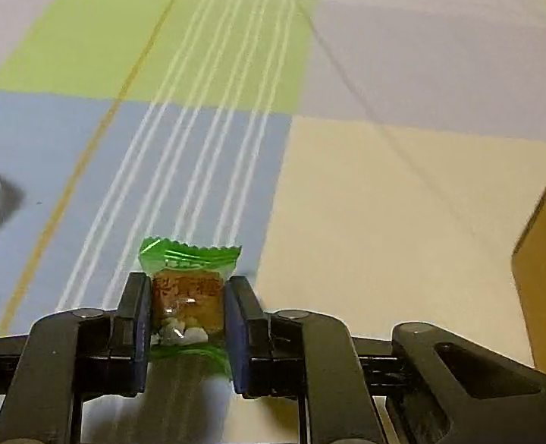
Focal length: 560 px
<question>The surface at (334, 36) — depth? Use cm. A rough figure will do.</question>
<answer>27</answer>
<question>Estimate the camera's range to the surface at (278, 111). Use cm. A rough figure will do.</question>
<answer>23</answer>
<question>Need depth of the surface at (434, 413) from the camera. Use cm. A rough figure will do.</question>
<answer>7</answer>
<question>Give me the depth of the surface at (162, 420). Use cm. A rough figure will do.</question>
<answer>15</answer>
